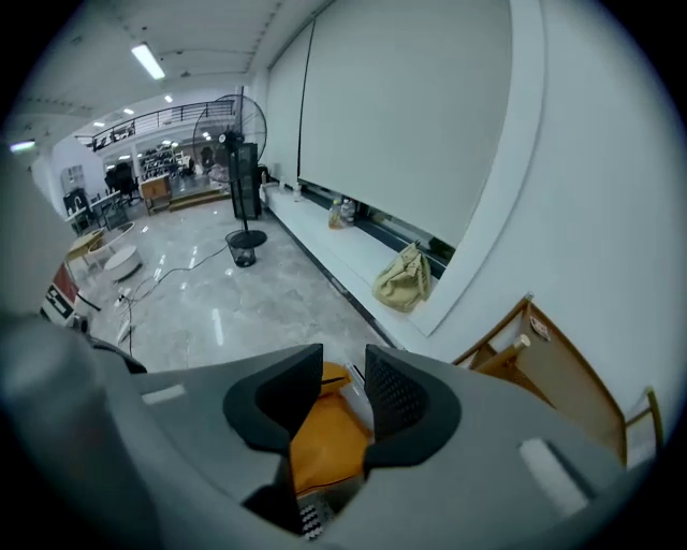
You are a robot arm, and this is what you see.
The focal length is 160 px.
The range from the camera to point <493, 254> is 19.1 in.
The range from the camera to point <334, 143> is 48.5 in.
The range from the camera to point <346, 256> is 46.1 in.
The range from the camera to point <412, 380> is 2.4 in.
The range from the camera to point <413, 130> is 27.5 in.
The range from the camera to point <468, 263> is 22.6 in.
